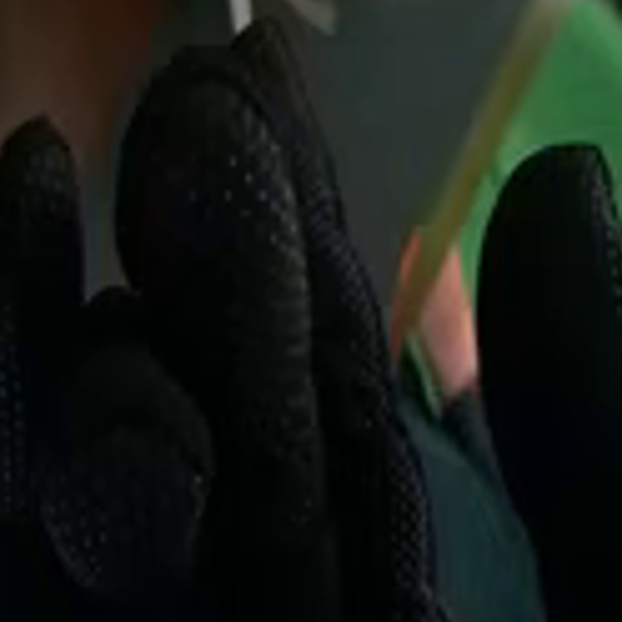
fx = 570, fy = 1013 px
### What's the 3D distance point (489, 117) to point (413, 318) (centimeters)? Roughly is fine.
I get 11 centimeters.

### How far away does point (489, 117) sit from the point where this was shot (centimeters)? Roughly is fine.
About 49 centimeters from the camera.

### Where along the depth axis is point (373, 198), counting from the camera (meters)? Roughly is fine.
It's roughly 0.32 meters from the lens.

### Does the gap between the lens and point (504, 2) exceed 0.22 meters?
Yes.

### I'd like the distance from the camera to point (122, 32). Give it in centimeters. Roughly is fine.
13 centimeters, roughly.

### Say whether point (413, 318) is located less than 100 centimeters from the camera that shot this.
Yes.

